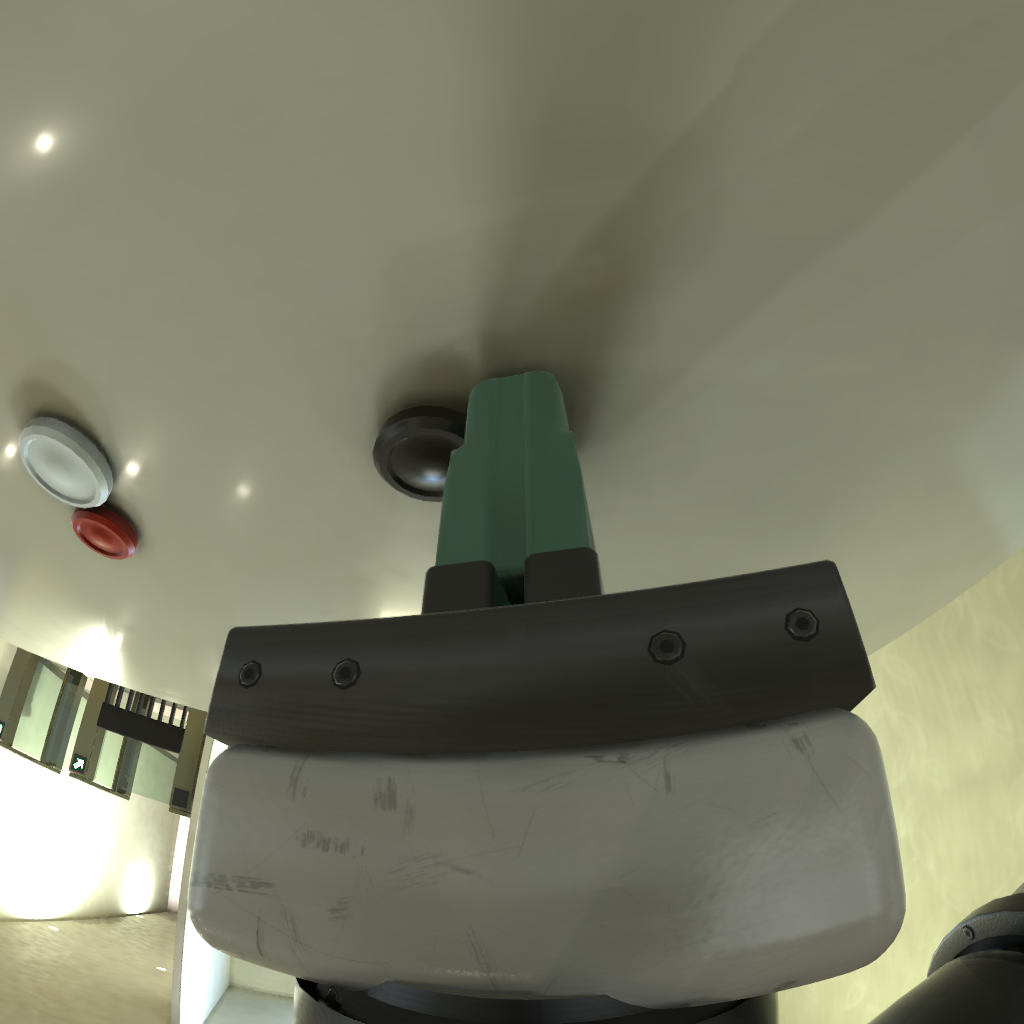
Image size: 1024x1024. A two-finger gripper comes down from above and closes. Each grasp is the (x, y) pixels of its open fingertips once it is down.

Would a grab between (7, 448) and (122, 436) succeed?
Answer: Yes

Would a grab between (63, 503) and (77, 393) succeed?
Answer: No

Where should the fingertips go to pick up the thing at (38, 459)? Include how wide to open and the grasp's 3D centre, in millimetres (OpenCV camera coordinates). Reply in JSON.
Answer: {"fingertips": [[6, 404], [133, 507]], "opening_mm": 62, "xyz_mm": [-152, -19, 134]}

